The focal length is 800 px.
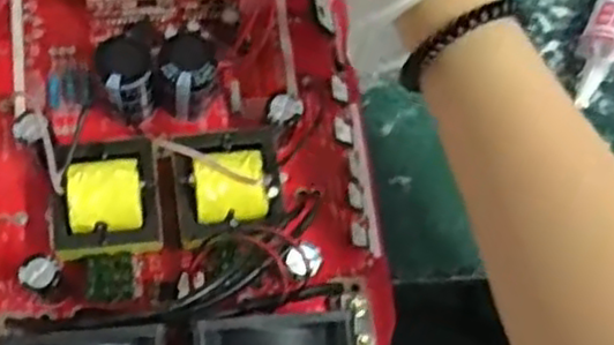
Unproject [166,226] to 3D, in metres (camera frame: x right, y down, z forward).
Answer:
(-0.061, 0.024, 0.342)

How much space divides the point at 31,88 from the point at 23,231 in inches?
2.64

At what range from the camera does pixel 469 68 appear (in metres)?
0.265

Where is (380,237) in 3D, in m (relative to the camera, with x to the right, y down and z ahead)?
(0.032, 0.029, 0.361)

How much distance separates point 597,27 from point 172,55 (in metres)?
0.199

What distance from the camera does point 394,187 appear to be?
0.373 meters

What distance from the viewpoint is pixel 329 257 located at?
1.164 ft

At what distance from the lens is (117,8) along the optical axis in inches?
14.16

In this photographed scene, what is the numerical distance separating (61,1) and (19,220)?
0.361 feet

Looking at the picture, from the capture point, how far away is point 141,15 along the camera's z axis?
0.364 m

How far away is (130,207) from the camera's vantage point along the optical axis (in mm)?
316

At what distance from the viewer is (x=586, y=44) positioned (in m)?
0.389

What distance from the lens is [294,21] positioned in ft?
1.266

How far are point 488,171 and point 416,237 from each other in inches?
4.30

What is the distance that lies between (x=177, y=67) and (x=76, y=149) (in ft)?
0.173

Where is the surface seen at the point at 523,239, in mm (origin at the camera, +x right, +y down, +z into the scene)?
(67, 21, 254)

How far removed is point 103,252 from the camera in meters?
0.318

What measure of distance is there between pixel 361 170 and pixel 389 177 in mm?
15
